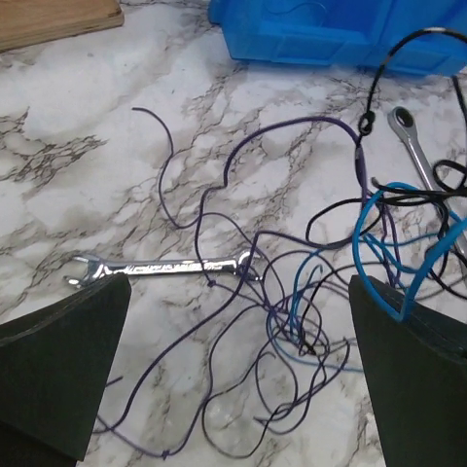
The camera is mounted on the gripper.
How far to the side of the end effector does the small silver wrench at (232, 265) lie in mm? Answer in JSON. Positive means left.
Answer:
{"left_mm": 14}
How far to the side of the end effector does the blue bin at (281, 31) lie in mm? Answer in JSON. Positive means left.
Answer:
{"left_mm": -28}
how much further forward from the jaw tips to the small silver wrench at (232, 265)
Use mm. Answer in JSON.
Answer:
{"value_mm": 97}
What is the distance between the camera and the blue bin in mm? Answer in JSON.
Answer:
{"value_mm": 335}
